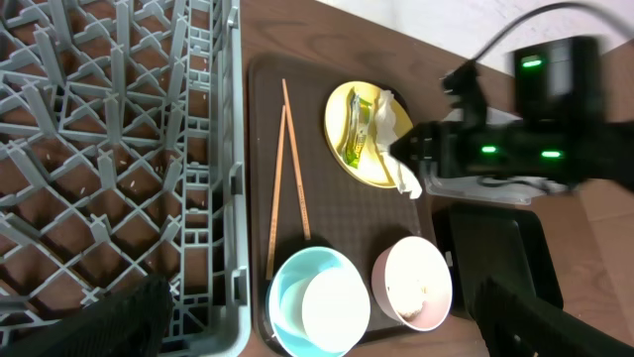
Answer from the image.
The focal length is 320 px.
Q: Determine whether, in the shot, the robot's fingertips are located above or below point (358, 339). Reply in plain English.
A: In the shot, the robot's fingertips are above point (358, 339).
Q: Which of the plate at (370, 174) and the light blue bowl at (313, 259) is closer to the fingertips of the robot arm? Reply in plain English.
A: The light blue bowl is nearer.
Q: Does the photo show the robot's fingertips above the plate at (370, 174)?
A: No.
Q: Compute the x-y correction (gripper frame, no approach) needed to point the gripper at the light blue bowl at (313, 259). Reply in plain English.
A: Move 0.6 cm left and 17.0 cm down.
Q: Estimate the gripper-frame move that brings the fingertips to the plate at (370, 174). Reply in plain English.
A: Shift 8.0 cm right, 14.3 cm down and 38.4 cm forward.
